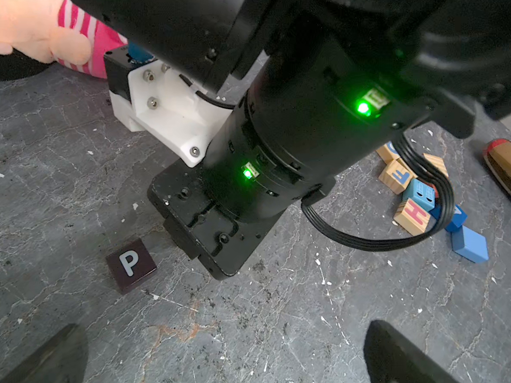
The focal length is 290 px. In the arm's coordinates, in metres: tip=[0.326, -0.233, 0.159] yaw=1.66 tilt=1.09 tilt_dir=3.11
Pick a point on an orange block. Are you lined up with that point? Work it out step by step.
Orange block: at (395, 176)
Where the gripper would land if it went straight down: (181, 370)
Gap right in the picture: about 0.242 m
Gap up in the picture: about 0.192 m
Picture right, in the arm's axes = (cos(yaw), sin(yaw)) = (cos(1.66), sin(1.66)) = (-0.089, 0.996)
Picture up, in the arm's axes = (-sin(yaw), cos(yaw)) = (-0.996, -0.089)
Move = gap right * picture right + gap up * picture up = 0.242 * (-0.089, 0.996) + 0.192 * (-0.996, -0.089) = (-0.213, 0.224) m
Goal = tip + move = (0.326, -0.233) + (-0.213, 0.224) = (0.113, -0.009) m
Length of the move = sqrt((-0.213)^2 + 0.224^2) = 0.309 m
Lined up (within 0.02 m)? 0.309 >= 0.02, so no
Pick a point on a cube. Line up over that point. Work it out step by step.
Cube: at (417, 192)
Where the gripper would land if it went straight down: (181, 370)
Gap right in the picture: about 0.262 m
Gap up in the picture: about 0.171 m
Picture right, in the arm's axes = (cos(yaw), sin(yaw)) = (cos(1.66), sin(1.66)) = (-0.089, 0.996)
Picture up, in the arm's axes = (-sin(yaw), cos(yaw)) = (-0.996, -0.089)
Move = gap right * picture right + gap up * picture up = 0.262 * (-0.089, 0.996) + 0.171 * (-0.996, -0.089) = (-0.194, 0.246) m
Goal = tip + move = (0.326, -0.233) + (-0.194, 0.246) = (0.132, 0.013) m
Length of the move = sqrt((-0.194)^2 + 0.246^2) = 0.313 m
Already lined up (within 0.02 m)? 0.313 >= 0.02, so no
